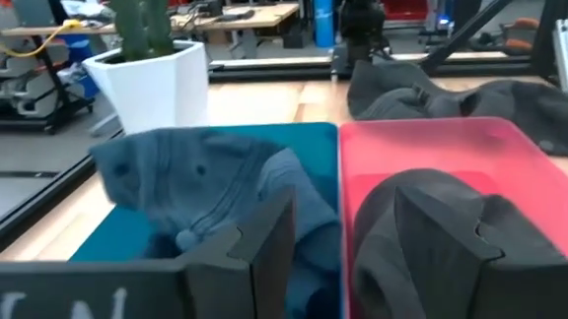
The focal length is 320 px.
1. Could you tell me how far to the left or right the grey-blue hat at pixel (197, 181) is from the fingers (cm)? Roughly is fine. Return JSON. Positive means right.
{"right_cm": -11}
2. How far forward of the tool tip is the grey-blue hat at pixel (197, 181), along the tool axis (cm)? Roughly is fine. Return JSON.
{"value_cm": 13}
